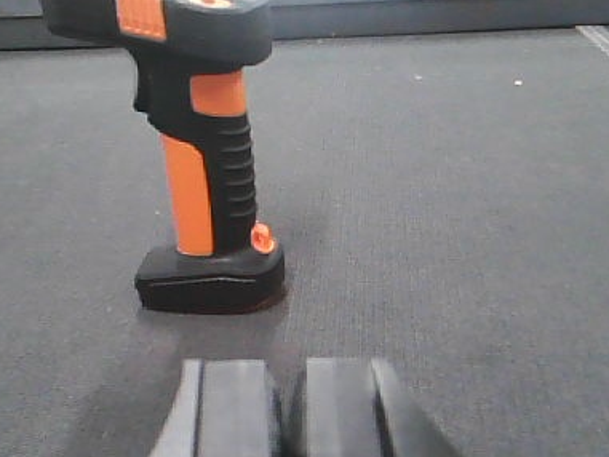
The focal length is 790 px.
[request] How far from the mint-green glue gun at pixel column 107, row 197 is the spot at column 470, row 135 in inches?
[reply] not visible
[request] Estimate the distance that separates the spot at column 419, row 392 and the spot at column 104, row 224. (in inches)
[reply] 10.3 in
